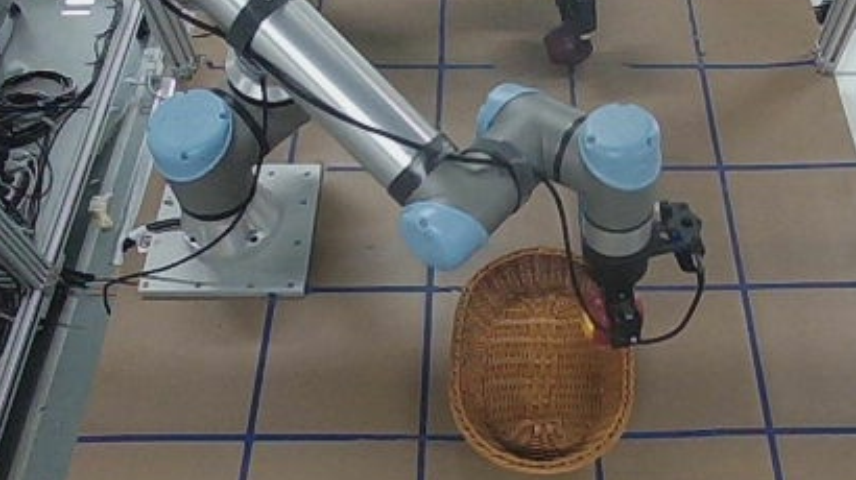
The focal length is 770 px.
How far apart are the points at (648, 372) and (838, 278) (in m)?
0.345
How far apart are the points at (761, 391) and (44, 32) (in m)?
2.494
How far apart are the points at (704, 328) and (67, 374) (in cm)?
167.8
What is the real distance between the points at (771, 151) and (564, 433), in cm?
64.0
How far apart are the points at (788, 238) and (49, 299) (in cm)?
179.6
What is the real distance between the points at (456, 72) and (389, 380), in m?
0.627
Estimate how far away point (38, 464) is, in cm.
189.0
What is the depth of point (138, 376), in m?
1.110
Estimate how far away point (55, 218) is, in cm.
206.9
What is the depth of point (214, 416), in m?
1.079
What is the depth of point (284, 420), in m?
1.079
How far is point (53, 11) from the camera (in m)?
2.479
